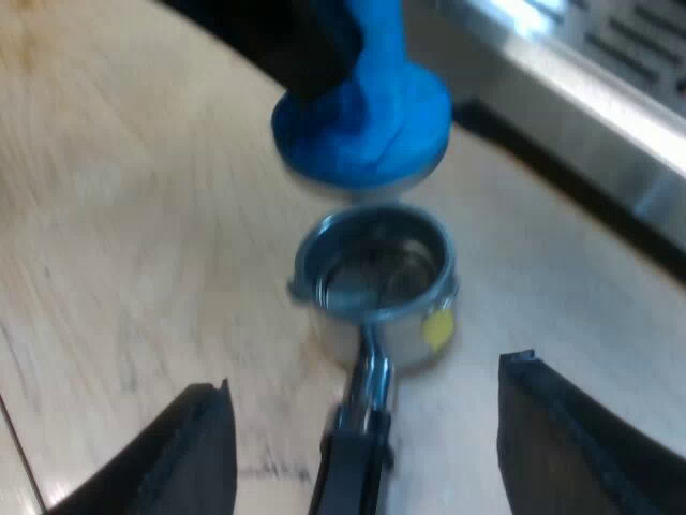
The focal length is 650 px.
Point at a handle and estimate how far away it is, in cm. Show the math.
Pixel: (356, 458)
Opposite edges: (322, 458), (383, 470)
Size in pixels = √((383 − 322)² + (470 − 458)²) = 62 px
Actual size ≈ 2.0 cm
Depth = focal length × actual size / size in pixels = 650 × 2.0 / 62 = 21.0 cm
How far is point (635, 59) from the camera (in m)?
0.266
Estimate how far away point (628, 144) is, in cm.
24.9
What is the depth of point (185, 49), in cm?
38.8
